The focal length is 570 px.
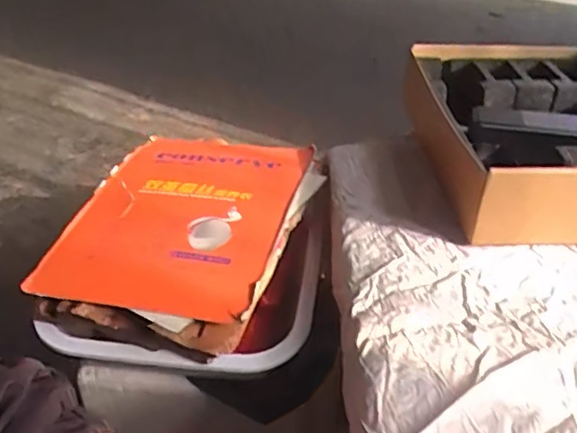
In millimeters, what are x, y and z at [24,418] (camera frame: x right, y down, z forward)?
(-133, 102, 289)

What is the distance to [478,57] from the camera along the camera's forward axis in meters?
0.82

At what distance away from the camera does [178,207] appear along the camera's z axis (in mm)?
664

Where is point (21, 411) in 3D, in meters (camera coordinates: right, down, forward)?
(-0.135, 0.099, 0.290)

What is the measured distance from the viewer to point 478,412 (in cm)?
42.7

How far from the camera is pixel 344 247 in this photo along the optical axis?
60.1 cm

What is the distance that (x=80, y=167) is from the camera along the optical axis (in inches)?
69.79

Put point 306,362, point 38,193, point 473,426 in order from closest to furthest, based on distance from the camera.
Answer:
1. point 473,426
2. point 306,362
3. point 38,193

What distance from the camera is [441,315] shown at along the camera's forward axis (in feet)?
1.66

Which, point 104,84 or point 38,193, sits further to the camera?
point 104,84

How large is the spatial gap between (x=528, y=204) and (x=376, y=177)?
0.20m

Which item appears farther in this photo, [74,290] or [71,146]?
[71,146]

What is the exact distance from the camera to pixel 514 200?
21.50 inches

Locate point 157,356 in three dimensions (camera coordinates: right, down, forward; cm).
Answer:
(-12.6, 13.5, 55.2)

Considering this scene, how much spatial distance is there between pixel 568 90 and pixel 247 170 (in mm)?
426

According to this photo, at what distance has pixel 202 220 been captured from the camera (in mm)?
638

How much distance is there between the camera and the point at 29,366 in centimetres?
30.4

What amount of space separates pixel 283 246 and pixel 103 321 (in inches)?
7.96

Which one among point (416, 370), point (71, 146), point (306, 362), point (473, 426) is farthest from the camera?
point (71, 146)

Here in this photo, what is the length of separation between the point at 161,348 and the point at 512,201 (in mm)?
364

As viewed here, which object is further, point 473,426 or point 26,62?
point 26,62

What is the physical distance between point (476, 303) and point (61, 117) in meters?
1.70

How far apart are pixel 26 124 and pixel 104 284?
4.320 ft
